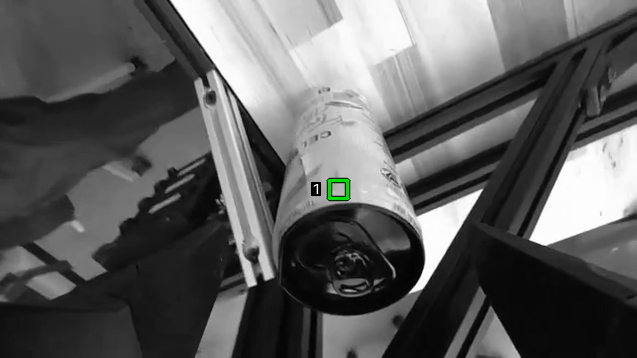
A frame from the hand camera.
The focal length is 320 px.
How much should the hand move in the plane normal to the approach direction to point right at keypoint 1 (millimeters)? 6 mm to the left, 13 mm up.
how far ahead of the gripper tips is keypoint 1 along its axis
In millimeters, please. 7 mm.
